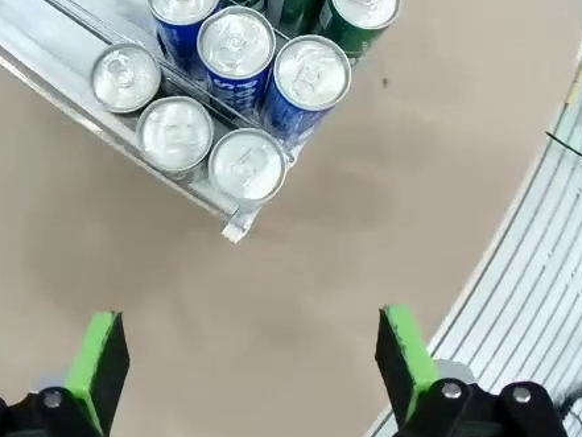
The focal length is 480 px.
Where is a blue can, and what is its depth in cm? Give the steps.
Pixel: (310, 77)
Edge pixels: (275, 63), (328, 110)
Span in the image = √((328 - 275)² + (110 - 63)²) = 71 px
True span ≈ 4.7 cm
Distance from the camera = focal length · true span / span in the image = 480 · 4.7 / 71 = 31.8 cm
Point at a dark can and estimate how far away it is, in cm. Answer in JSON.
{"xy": [363, 0], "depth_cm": 31.2}
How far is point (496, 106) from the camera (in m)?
0.461
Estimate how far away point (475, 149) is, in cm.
45.7
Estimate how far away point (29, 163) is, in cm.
43.6
